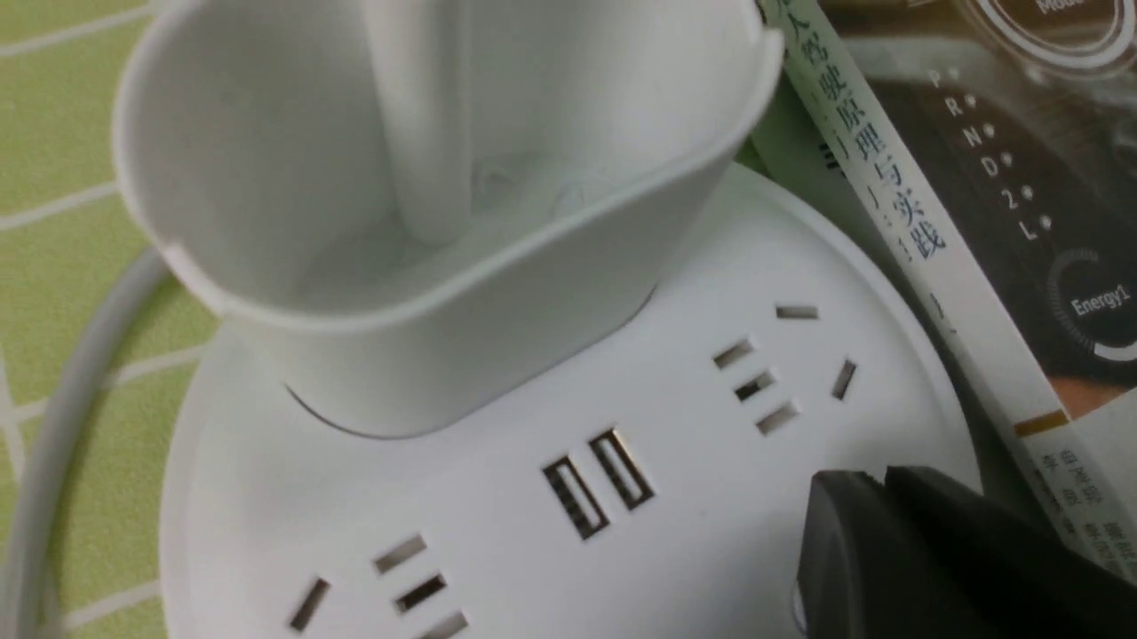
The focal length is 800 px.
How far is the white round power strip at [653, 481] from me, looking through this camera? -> 5.0 in.
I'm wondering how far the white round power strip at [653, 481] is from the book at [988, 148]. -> 3.3 in.
